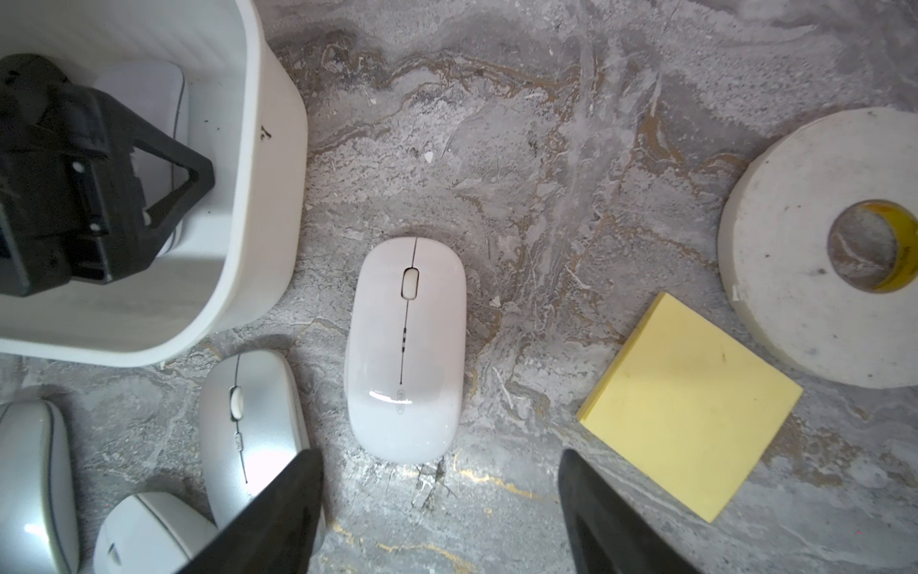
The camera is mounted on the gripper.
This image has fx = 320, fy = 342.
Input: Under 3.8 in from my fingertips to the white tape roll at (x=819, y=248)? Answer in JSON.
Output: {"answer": false}
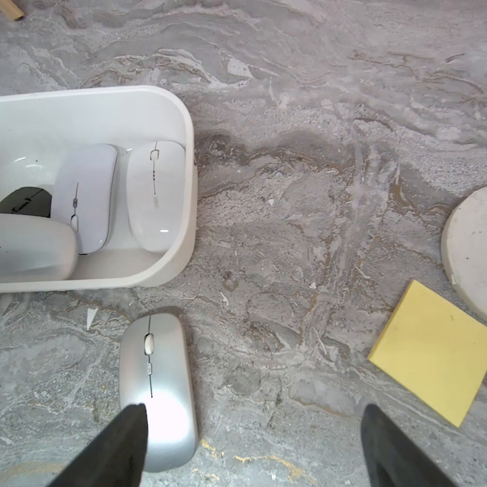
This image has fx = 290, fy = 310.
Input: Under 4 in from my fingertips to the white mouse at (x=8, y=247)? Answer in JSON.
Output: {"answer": false}
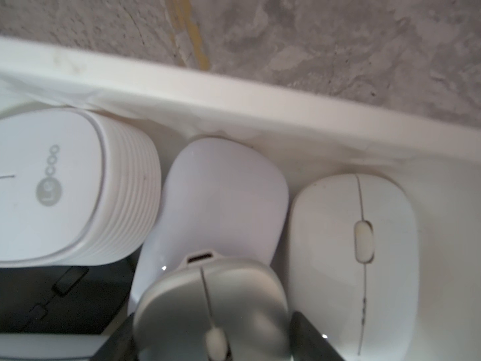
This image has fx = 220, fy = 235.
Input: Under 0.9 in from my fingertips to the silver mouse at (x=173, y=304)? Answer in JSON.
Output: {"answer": false}
